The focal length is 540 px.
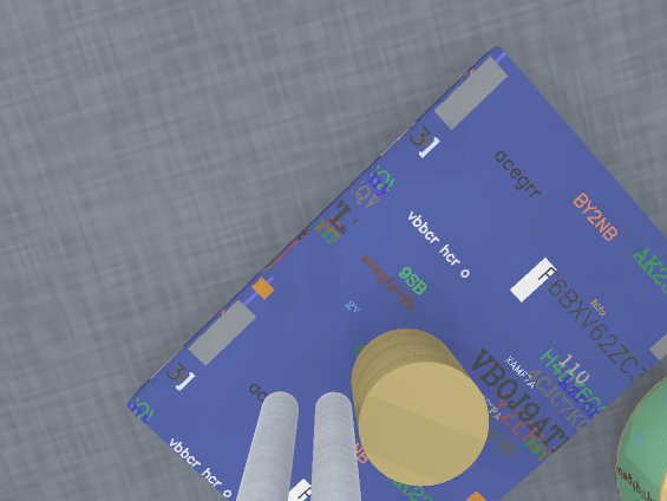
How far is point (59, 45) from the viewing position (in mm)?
184

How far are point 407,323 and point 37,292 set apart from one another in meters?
0.134

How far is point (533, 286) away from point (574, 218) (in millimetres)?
27

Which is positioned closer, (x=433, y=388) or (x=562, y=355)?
(x=433, y=388)

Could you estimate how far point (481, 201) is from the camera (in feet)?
0.591

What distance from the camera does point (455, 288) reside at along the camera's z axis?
18.4 centimetres

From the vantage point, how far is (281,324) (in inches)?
7.24

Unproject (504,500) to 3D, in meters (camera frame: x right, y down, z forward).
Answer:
(0.068, 0.098, 0.212)

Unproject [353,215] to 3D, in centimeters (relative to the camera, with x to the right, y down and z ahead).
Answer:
(0.7, -1.2, 18.0)

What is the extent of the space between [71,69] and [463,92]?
13.3 cm

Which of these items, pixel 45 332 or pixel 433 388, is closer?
pixel 433 388

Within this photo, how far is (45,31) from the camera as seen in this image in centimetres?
18.4

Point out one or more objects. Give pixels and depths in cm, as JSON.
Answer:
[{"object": "cylinder", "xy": [417, 409], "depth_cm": 15.3}, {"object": "book", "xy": [455, 267], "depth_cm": 18.3}]

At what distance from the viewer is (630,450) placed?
0.198m

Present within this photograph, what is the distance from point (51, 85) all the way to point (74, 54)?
1.3cm

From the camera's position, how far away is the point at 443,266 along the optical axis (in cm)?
18.3

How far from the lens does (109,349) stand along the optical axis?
199 millimetres

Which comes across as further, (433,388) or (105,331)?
(105,331)
